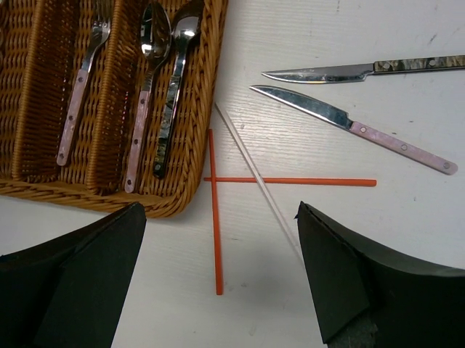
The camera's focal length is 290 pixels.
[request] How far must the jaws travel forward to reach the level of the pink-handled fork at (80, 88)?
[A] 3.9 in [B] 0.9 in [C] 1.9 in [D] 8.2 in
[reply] [D]
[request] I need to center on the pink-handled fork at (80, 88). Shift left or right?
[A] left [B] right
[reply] [A]
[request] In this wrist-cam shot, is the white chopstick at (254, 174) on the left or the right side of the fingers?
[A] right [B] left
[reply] [A]
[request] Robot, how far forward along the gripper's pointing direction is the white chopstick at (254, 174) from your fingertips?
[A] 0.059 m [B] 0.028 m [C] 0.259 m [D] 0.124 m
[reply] [D]
